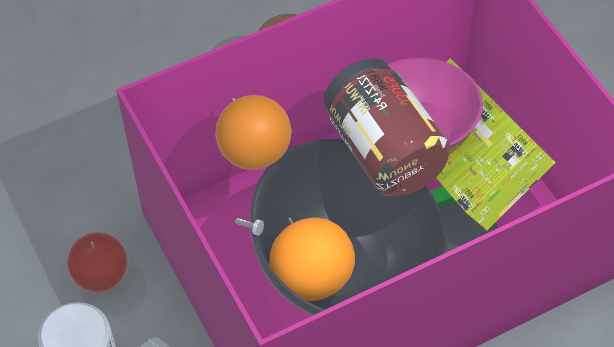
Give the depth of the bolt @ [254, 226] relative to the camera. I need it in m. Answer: Depth: 1.27 meters.
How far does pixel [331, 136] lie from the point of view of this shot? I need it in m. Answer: Around 1.52 meters.
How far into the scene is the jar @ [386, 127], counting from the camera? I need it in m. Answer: That's 1.26 meters.
